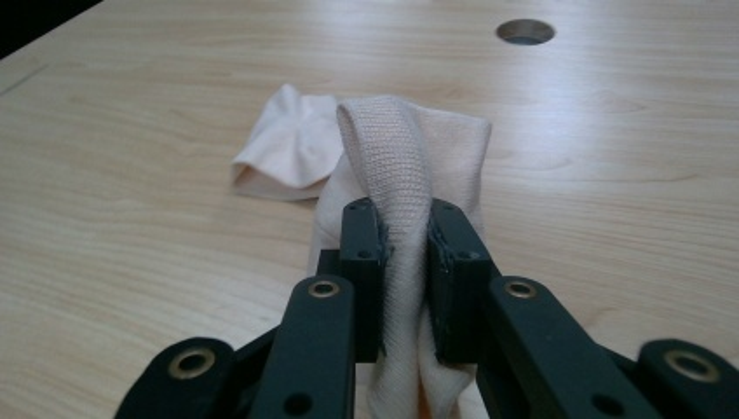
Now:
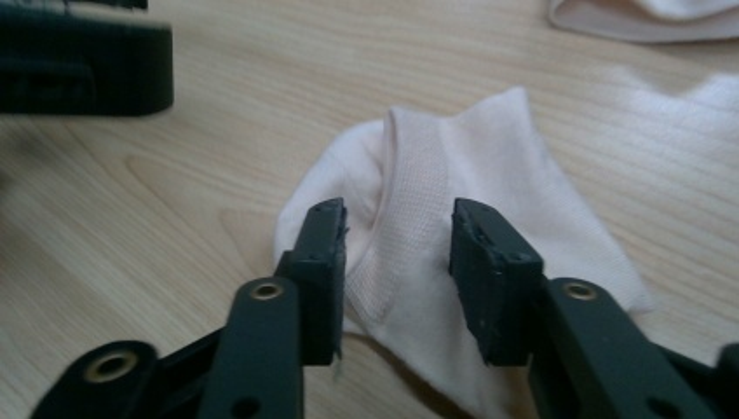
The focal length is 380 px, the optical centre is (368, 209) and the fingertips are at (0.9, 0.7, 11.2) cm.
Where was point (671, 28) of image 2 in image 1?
[300, 192]
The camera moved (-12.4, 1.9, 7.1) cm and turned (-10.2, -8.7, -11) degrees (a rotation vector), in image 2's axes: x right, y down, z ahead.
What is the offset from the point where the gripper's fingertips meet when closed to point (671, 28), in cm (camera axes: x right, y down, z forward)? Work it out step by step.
In image 1: (300, 192)
Lens distortion: small
Corrected for the turn = (300, 192) rotated by (10.2, 8.7, 11) degrees = (368, 117)
Parallax in x = 368 − 671 = -303 px
Pixels from centre = 368 − 368 = 0 px
Depth = (focal length × move right − pixels from centre × move ahead) / parallax = (380 × (-12.4) − 0 × 7.1) / (-303) = (-4712 − 0) / (-303) = -4712 / (-303) = 15.6 cm
Right of the camera = (x − centre x) × depth / focal length = (671 − 368) × 15.6 / 380 = 12.4 cm
Down from the camera = (y − centre y) × depth / focal length = (28 − 209) × 15.6 / 380 = -7.4 cm
Offset = (right, down, depth) − fingertips = (12.4, -7.4, 15.6) − (0.9, 0.7, 11.2) = (11.5, -8.1, 4.4) cm
Between the fingers? no
